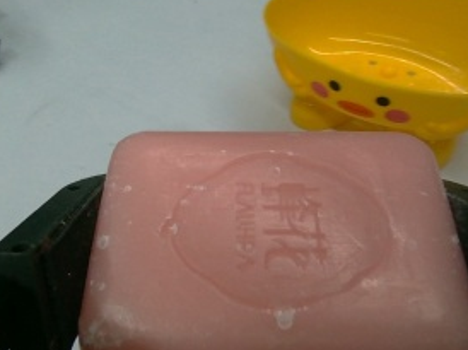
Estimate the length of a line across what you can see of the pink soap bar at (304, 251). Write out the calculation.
Real size: about 7.3 cm
Opposite edges: (93, 250), (460, 253)
Size in the image = sqrt((460 - 93)^2 + (253 - 250)^2) = 367 px
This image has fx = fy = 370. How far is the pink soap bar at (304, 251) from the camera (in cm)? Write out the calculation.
Distance = focal length * real size / size in the image = 370 * 7.3 / 367 = 7.4 cm
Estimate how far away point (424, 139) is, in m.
0.160
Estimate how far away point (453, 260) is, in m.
0.072
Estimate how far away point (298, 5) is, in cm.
19.5
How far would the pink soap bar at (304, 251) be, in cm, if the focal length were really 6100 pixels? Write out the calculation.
Distance = focal length * real size / size in the image = 6100 * 7.3 / 367 = 121.3 cm
